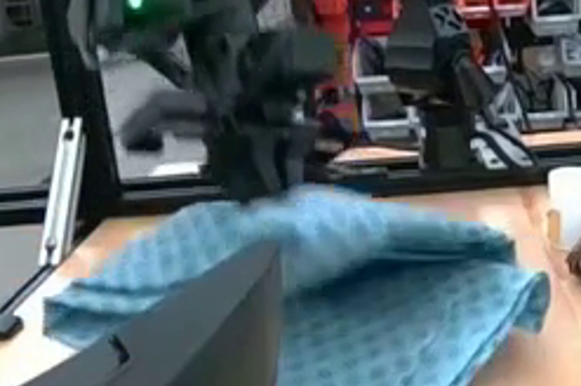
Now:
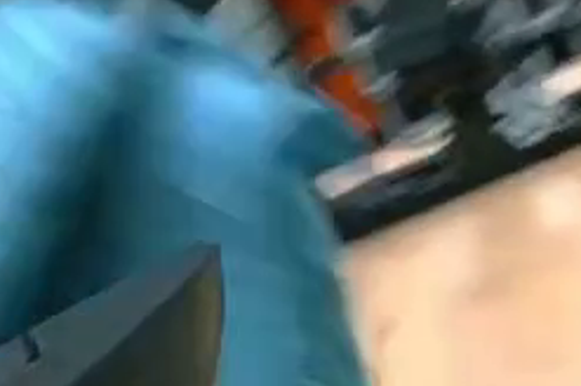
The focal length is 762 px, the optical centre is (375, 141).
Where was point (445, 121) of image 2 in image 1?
[421, 127]
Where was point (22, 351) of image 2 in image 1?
on the gripper
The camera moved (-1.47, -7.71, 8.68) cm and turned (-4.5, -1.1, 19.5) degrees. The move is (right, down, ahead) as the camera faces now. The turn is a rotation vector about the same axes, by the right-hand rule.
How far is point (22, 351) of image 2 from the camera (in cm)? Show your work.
In image 1: it moves with the camera, so can't triangulate
Estimated depth ≈ 7.0 cm
